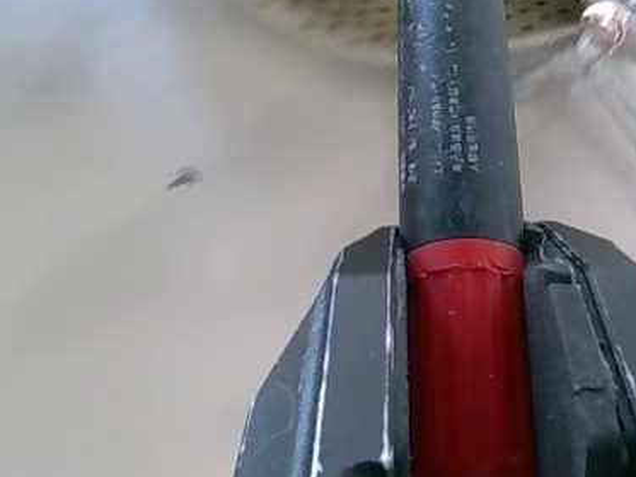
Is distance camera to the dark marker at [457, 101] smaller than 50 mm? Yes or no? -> no
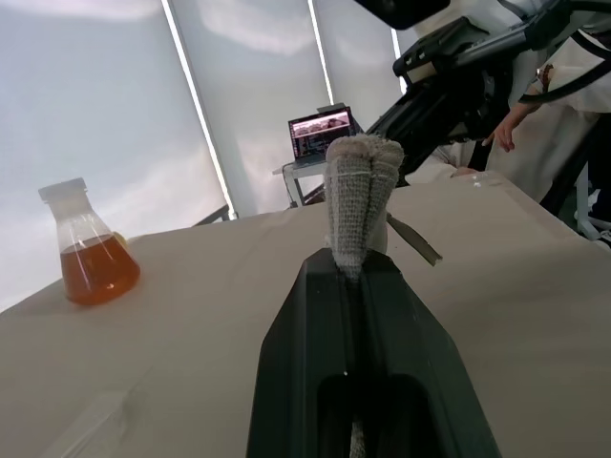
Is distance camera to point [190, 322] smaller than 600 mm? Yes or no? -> yes
